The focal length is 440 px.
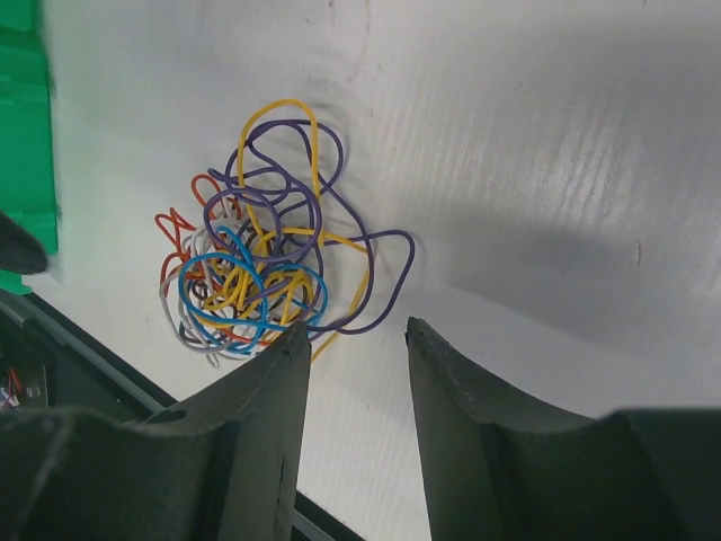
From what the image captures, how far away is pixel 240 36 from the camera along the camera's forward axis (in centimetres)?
19.7

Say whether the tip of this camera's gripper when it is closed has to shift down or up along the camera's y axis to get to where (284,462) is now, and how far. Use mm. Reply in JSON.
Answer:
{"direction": "down", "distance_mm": 24}

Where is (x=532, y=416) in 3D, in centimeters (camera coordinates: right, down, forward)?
(2.7, 2.2, 7.0)

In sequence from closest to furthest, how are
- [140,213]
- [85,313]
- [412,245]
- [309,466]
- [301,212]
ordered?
[412,245] < [301,212] < [309,466] < [140,213] < [85,313]

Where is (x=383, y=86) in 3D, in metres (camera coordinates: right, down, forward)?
(0.008, -0.071, 0.163)

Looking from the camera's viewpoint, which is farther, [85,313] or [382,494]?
[85,313]

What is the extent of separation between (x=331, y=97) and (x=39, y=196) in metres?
0.263

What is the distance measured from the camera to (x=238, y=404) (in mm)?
80

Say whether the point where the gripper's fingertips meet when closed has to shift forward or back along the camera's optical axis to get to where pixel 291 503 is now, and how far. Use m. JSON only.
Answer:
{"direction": "back", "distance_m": 0.044}

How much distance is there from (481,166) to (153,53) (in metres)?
0.193

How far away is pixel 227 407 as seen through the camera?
0.078 m

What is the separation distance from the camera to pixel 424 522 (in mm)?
190

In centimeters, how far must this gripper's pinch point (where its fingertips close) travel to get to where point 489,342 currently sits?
4.8

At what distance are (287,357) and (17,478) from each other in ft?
0.255

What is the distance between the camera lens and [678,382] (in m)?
0.127

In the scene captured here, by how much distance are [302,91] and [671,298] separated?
153mm

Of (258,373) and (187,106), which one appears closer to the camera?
(258,373)

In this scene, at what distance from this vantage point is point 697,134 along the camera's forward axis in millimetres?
115

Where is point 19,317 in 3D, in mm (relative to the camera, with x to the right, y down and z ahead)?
(-328, 39, 417)

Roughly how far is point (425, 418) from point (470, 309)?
6.1cm

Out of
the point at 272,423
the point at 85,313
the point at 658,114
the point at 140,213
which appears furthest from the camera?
the point at 85,313

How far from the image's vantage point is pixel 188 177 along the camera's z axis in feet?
0.775

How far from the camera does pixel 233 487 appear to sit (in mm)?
61

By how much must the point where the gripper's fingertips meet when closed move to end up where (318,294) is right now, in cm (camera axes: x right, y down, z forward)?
(-1.8, -1.0, 4.2)

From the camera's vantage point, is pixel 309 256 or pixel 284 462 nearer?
pixel 284 462

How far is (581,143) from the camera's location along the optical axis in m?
0.130

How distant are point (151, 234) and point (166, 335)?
0.210 ft
